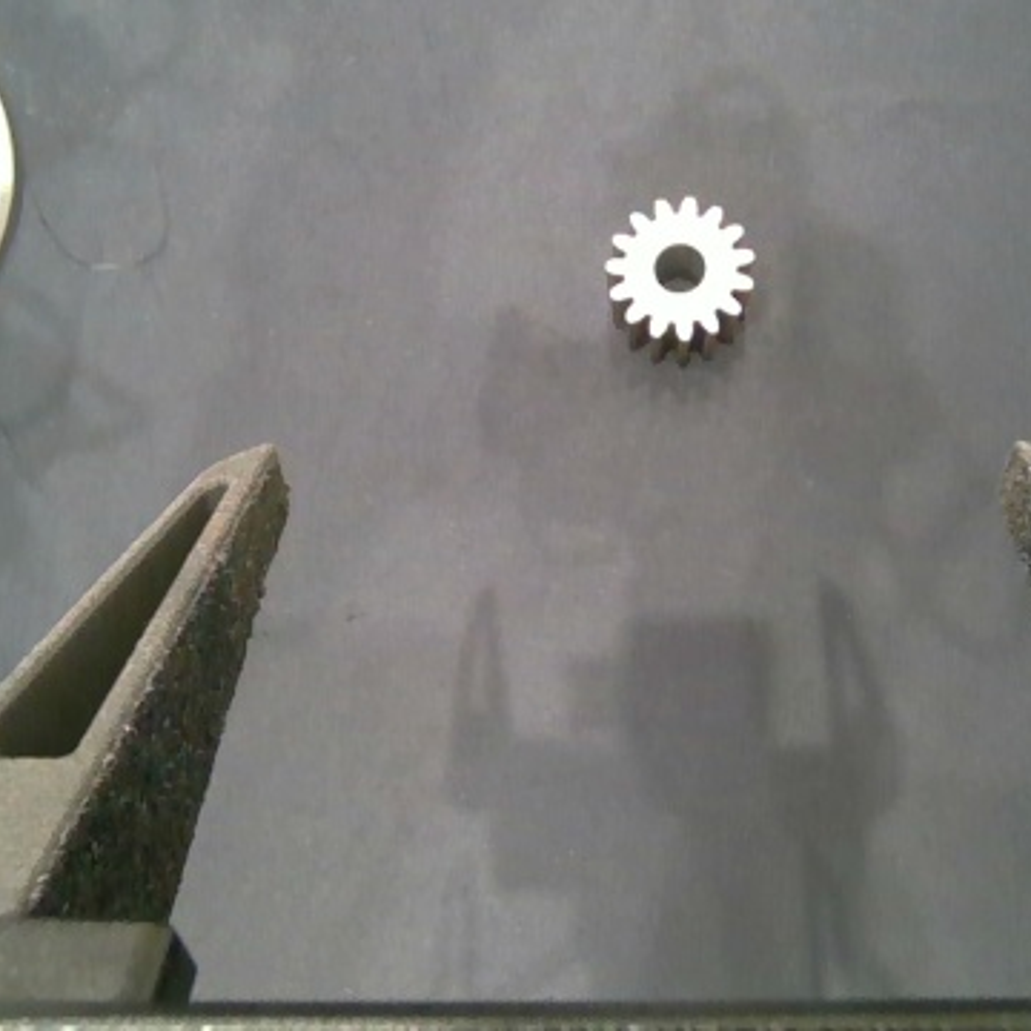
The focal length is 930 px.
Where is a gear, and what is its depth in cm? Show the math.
Pixel: (680, 287)
Edge pixels: (673, 353), (687, 199)
Span in pixels = √((687 - 673)² + (353 - 199)²) = 155 px
Real span ≈ 4.3 cm
Distance from the camera = focal length · real span / span in pixels = 930 · 4.3 / 155 = 25.8 cm
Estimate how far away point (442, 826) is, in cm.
27.9
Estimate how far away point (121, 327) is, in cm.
30.2
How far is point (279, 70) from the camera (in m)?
0.31
